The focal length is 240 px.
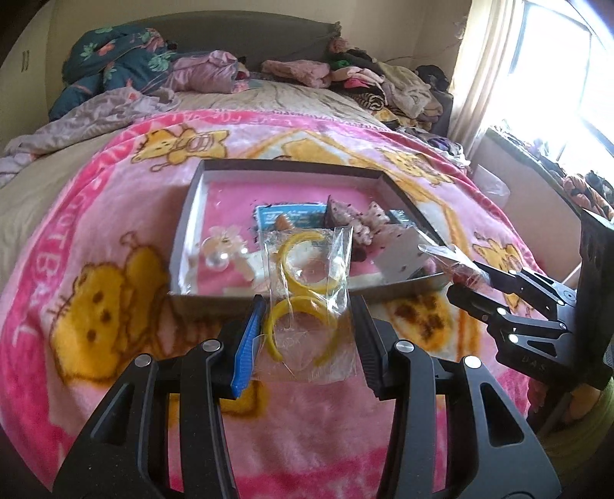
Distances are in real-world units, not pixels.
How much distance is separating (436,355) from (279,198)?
0.917 ft

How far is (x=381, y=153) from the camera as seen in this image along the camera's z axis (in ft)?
1.894

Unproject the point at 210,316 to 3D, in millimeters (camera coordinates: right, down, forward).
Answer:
(-80, 59, 178)

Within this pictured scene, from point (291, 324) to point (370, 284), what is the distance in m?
0.161

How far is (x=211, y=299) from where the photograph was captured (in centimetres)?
15.8

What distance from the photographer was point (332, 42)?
4.684 feet

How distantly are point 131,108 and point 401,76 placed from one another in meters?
1.841

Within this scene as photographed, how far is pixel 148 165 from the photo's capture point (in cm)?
33.3

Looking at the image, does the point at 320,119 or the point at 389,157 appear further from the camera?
the point at 320,119

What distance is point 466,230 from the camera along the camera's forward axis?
1.291 feet

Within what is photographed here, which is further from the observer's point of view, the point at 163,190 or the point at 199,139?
the point at 199,139

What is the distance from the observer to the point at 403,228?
25.6cm

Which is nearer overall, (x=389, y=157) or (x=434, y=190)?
(x=434, y=190)

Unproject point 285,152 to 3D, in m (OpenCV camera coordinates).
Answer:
(-0.042, -0.183, 0.442)

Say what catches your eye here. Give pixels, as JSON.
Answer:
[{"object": "pink blanket", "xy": [96, 238]}]

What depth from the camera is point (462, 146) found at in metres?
1.430

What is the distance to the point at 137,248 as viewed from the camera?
209 millimetres

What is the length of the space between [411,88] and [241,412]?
1.960 m
